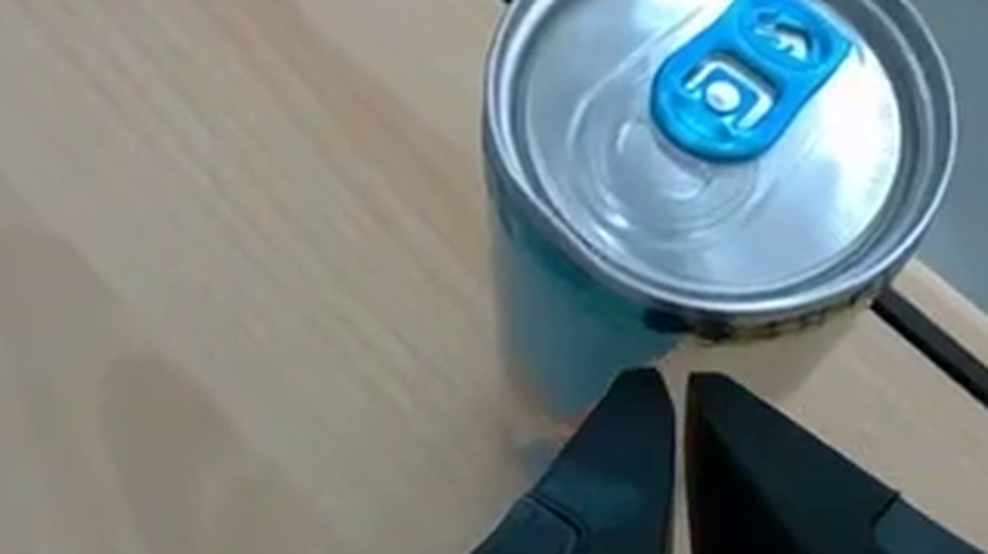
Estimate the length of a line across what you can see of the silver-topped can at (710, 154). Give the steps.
Actual span: about 5.1 cm
Edge pixels: (488, 184), (955, 123)
Span in the image = sqrt((955 - 488)^2 + (184 - 123)^2) = 471 px
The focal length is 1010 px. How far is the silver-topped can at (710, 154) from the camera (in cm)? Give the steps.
Distance = focal length * actual span / span in the image = 1010 * 5.1 / 471 = 10.9 cm
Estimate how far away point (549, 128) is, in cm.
10.6
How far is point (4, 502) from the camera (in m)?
0.214
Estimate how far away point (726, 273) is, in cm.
10.1
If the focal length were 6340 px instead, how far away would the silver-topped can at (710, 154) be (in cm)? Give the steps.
Distance = focal length * actual span / span in the image = 6340 * 5.1 / 471 = 68.6 cm
